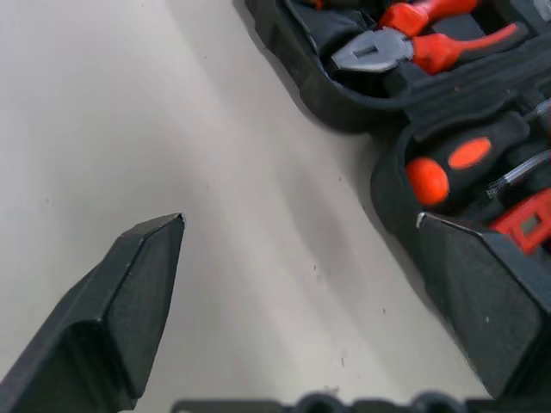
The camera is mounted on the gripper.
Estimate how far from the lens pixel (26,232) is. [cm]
12.9 centimeters.
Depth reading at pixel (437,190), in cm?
15.3 centimeters.
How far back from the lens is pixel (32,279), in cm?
12.4 centimeters.
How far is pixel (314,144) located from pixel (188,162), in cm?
6.5 centimeters.
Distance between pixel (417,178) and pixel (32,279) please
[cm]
16.3 centimeters.
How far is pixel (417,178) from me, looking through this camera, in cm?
15.7 centimeters.
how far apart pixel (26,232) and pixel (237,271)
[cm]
8.3 centimeters.
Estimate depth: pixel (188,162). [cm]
15.6 centimeters.
